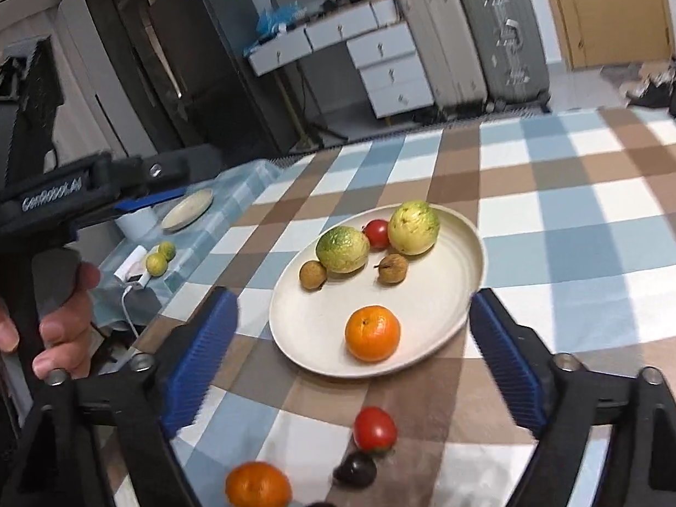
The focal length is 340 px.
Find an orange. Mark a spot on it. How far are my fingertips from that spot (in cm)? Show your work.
Where the fingertips would meet: at (356, 299), depth ≈ 12.9 cm
Orange: at (372, 330), depth ≈ 22.4 cm
Forward = object depth − fingertip depth = 22.4 − 12.9 = 9.5 cm
Right of the fingertips ≈ 1.2 cm
Down from the fingertips ≈ 5.0 cm
Distance = √(forward² + right² + down²) = √(9.5² + 1.2² + 5.0²) = 10.8 cm
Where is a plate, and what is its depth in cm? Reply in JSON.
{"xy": [193, 206], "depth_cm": 95.1}
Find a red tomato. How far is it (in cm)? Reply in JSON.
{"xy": [375, 432], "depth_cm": 16.7}
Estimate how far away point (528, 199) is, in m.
0.322
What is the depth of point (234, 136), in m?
2.256
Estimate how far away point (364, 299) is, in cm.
29.7
